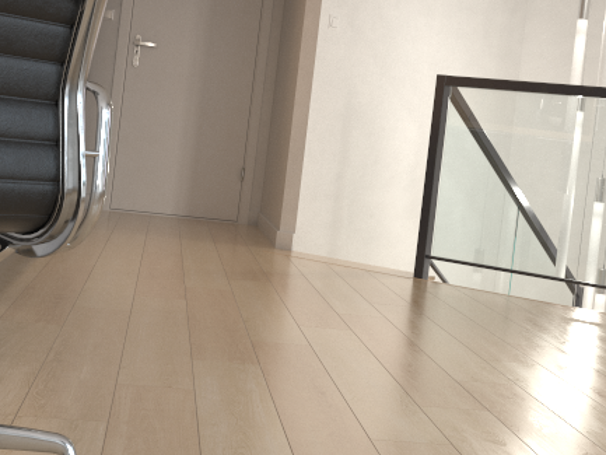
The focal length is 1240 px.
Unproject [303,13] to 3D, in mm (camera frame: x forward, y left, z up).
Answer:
(6882, 0, 1190)

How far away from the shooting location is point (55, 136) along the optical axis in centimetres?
188

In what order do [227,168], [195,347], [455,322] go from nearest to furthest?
[195,347] < [455,322] < [227,168]

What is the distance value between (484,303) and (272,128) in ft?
10.2

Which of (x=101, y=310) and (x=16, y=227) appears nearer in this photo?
(x=16, y=227)

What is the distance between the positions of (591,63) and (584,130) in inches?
125

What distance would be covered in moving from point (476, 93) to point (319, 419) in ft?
11.1

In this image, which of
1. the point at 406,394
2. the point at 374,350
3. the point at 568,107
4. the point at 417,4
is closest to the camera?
the point at 406,394

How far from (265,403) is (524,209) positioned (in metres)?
3.08

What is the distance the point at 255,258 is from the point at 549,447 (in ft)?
11.7

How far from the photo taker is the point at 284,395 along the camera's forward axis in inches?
119

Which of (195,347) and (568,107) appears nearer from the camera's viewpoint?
(195,347)

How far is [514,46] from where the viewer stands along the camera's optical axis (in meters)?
8.38

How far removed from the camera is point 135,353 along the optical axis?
336 cm

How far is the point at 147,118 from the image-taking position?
27.0ft

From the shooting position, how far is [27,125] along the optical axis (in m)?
1.83

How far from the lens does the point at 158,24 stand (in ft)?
26.9

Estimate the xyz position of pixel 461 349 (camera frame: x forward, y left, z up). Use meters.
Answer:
(3.99, -0.51, -0.39)

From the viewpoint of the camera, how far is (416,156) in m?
7.62

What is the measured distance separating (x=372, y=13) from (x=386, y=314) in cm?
289

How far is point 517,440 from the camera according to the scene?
2771mm

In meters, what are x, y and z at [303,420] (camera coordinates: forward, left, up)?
(2.76, 0.00, -0.42)

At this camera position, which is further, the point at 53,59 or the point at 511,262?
the point at 511,262
